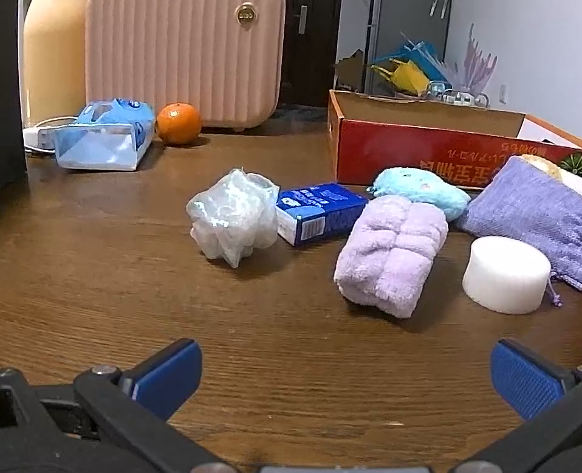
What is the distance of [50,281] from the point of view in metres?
0.292

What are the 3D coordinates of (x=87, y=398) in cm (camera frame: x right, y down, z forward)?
(-4.3, 3.3, 8.4)

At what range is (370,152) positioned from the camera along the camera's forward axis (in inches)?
18.59

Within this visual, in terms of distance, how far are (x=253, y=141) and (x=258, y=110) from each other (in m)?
0.051

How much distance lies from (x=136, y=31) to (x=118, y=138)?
22.7cm

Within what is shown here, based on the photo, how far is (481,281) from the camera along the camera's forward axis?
0.937 ft

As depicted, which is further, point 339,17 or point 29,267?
point 339,17

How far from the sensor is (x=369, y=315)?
277 mm

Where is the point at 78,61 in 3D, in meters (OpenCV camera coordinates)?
(-0.362, -0.286, 0.660)

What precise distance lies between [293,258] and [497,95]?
79.69 inches

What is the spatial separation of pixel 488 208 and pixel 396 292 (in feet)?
0.559

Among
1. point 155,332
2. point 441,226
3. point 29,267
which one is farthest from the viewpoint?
point 29,267

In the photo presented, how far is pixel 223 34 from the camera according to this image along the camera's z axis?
605 mm

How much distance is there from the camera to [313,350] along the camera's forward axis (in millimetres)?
247

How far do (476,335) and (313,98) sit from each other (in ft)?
16.266

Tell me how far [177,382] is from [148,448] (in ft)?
0.187

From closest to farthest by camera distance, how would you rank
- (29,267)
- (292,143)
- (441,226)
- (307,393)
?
(307,393), (441,226), (29,267), (292,143)

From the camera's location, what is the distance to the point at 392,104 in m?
0.667

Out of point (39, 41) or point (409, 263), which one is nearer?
point (409, 263)

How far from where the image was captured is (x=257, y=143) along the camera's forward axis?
0.634 meters

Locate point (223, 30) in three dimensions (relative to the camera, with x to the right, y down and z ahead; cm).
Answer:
(-10.4, -29.4, 60.2)

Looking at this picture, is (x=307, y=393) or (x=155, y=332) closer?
(x=307, y=393)

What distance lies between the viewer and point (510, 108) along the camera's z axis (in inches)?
72.23
